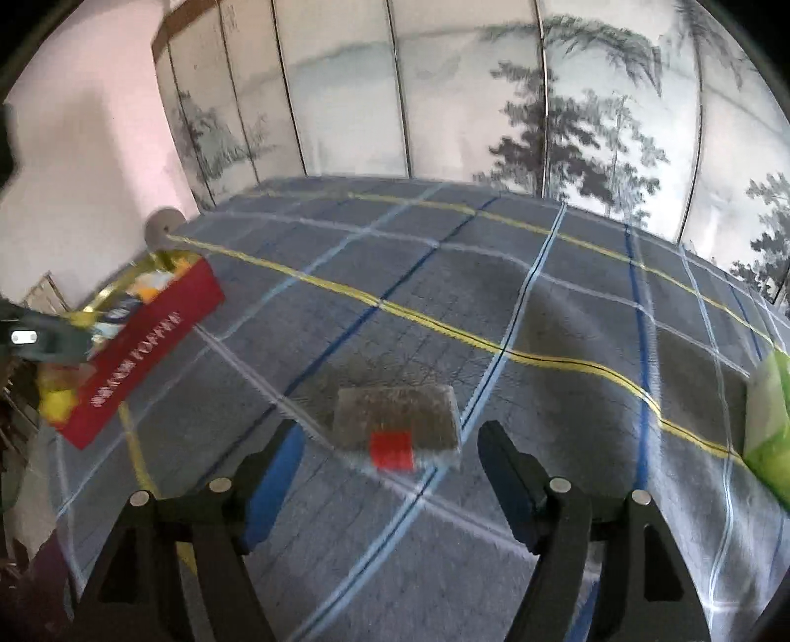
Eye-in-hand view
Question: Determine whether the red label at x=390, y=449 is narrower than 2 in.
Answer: yes

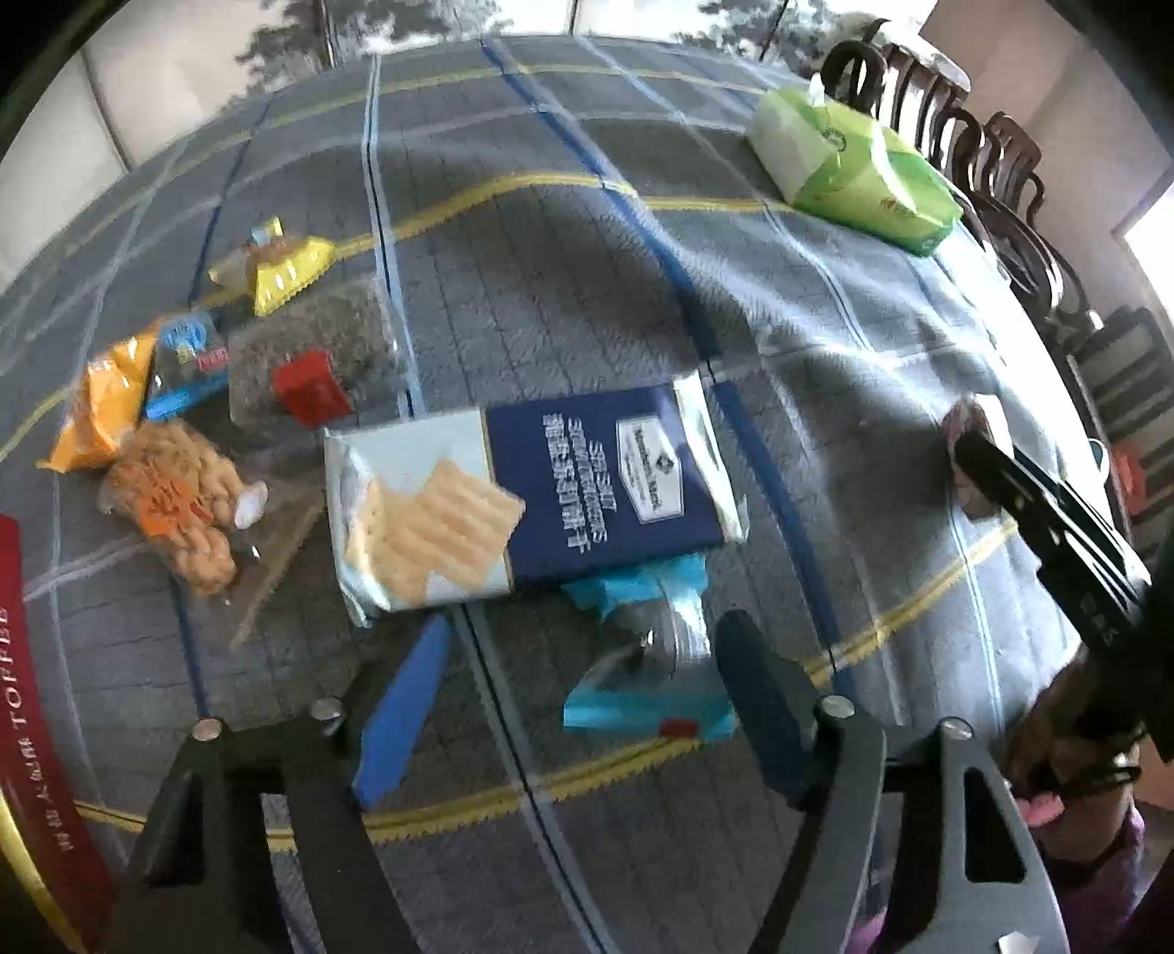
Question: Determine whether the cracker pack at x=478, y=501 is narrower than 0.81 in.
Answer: no

